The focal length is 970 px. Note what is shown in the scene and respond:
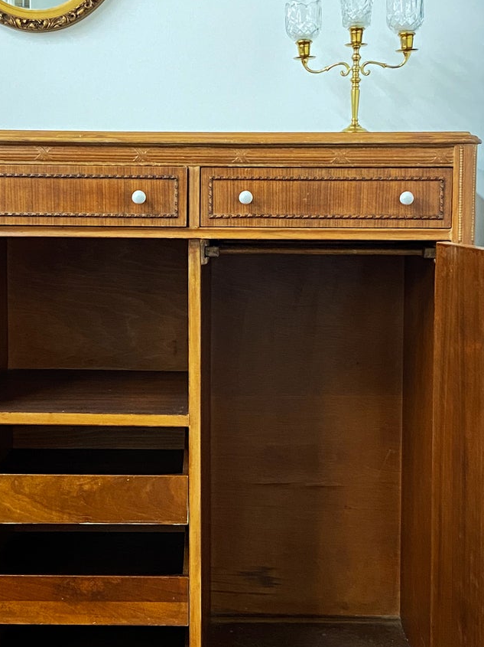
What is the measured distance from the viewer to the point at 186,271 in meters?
2.25

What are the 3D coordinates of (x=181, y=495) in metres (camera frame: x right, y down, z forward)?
(-0.11, 0.31, 1.75)

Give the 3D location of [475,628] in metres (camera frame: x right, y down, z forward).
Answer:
(0.37, 0.48, 1.54)

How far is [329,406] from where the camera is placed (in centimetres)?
226

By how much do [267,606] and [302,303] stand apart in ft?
2.34

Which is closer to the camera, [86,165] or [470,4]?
[86,165]

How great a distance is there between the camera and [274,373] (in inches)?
88.7

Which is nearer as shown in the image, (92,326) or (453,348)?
(453,348)

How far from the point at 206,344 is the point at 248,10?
0.79m

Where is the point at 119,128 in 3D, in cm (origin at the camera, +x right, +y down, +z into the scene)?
(-27, -44, 216)

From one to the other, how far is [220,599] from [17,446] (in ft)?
1.96

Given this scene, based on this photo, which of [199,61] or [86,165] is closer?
[86,165]

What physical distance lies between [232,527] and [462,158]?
1.05m

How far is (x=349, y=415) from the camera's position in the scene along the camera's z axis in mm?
2259

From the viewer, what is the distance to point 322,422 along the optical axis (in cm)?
226

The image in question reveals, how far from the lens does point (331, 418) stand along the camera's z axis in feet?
7.42

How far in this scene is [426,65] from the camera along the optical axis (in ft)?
7.02

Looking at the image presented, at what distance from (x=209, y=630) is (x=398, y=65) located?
1.26m

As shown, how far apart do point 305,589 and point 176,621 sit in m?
0.59

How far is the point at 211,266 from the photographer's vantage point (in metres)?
2.03

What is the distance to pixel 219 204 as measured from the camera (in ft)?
5.57
